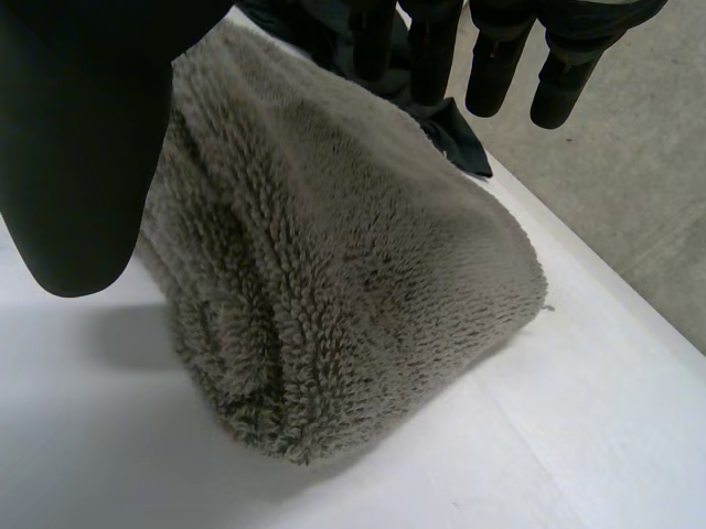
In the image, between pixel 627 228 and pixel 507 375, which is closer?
pixel 507 375

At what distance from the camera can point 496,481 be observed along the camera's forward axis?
167 millimetres

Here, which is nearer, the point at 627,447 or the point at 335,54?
the point at 627,447

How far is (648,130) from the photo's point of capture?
63.3 centimetres

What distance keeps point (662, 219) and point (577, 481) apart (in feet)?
1.852

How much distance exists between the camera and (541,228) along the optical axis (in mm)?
549

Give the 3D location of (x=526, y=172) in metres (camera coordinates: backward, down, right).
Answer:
(-0.761, -0.156, 0.312)

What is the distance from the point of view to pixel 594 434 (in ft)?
0.765

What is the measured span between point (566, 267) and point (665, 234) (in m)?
0.259

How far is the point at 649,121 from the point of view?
632mm

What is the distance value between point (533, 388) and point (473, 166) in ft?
1.142

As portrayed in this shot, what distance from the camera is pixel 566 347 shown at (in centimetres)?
29.9

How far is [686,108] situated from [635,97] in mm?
69

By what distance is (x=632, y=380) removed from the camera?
0.324 meters

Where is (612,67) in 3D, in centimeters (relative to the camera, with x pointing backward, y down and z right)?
(-67.0, -30.1, 41.0)

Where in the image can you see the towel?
(332, 287)

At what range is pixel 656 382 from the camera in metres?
0.352

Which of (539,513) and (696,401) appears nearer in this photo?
(539,513)

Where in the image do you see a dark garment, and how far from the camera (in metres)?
(463, 142), 0.552 metres
